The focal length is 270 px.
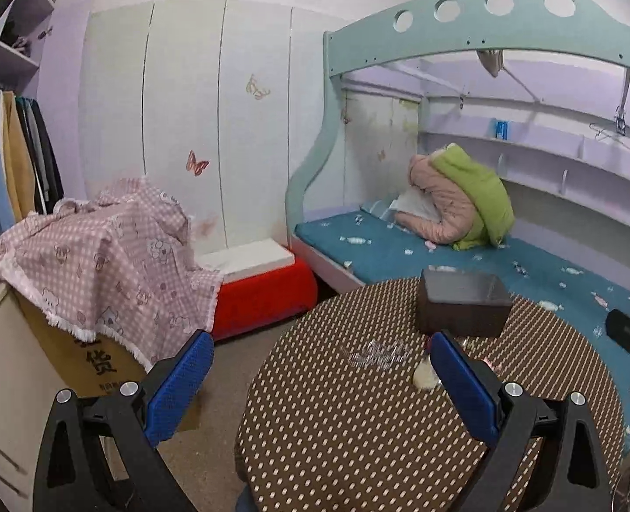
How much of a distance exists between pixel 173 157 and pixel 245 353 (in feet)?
3.398

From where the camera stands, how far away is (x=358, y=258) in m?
1.235

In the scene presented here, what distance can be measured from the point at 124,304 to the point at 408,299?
66.7 centimetres

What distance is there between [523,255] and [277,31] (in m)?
1.894

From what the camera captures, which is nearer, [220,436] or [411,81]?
[220,436]

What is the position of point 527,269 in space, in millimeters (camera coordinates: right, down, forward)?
(1100, 68, 1067)

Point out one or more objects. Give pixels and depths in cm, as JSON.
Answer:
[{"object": "red stool", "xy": [260, 290], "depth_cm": 126.0}]

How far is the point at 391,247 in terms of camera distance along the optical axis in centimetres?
133.8

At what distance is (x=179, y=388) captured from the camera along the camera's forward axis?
7.7 centimetres

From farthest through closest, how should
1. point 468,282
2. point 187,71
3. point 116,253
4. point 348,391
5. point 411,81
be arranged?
1. point 411,81
2. point 187,71
3. point 116,253
4. point 468,282
5. point 348,391

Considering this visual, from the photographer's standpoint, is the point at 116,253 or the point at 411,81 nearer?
the point at 116,253

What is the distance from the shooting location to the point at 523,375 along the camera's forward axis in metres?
0.260

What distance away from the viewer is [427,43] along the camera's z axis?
0.739 meters

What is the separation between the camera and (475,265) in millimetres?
1134

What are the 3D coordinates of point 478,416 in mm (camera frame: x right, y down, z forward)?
(51, 51, 61)

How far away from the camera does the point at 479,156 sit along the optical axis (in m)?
1.497

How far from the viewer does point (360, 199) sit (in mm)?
1818

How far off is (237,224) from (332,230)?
0.539 meters
